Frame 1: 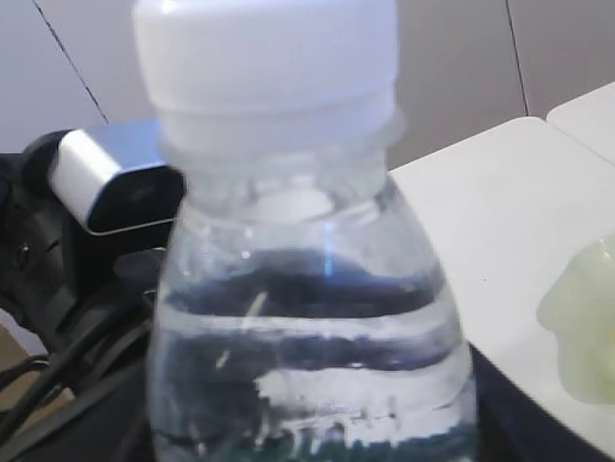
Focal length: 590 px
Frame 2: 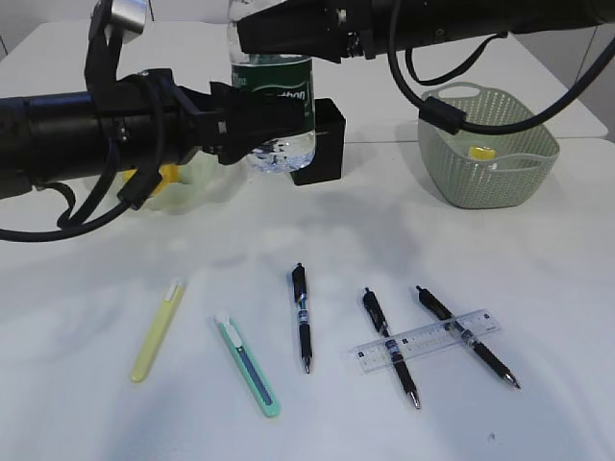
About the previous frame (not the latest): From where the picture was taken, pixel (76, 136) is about 248 mm away.
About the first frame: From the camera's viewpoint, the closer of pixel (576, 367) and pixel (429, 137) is pixel (576, 367).
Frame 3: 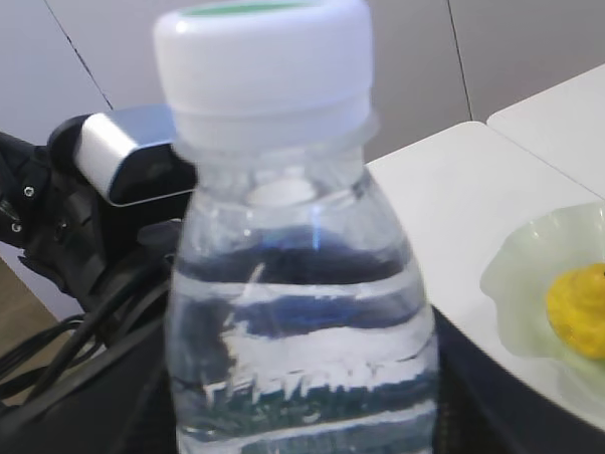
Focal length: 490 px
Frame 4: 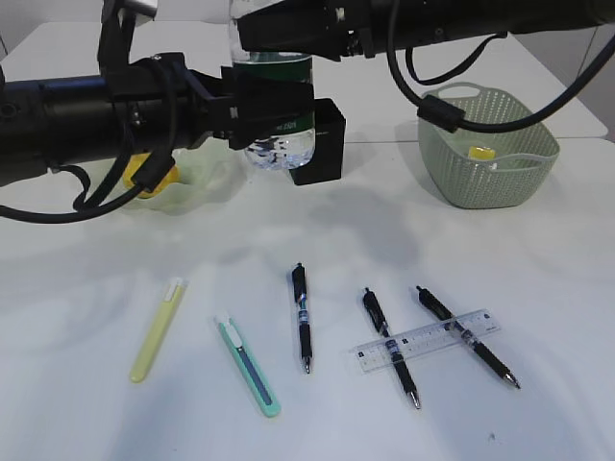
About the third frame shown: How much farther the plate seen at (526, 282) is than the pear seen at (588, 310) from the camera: 84 mm.
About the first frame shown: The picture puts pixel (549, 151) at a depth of 710 mm.
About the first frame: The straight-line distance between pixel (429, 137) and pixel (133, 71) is 604 mm.
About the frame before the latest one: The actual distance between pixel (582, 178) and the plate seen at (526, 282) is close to 217 mm.
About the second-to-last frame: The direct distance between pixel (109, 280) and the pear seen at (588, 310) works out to 345 mm.
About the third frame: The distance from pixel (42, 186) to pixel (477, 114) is 1207 mm.
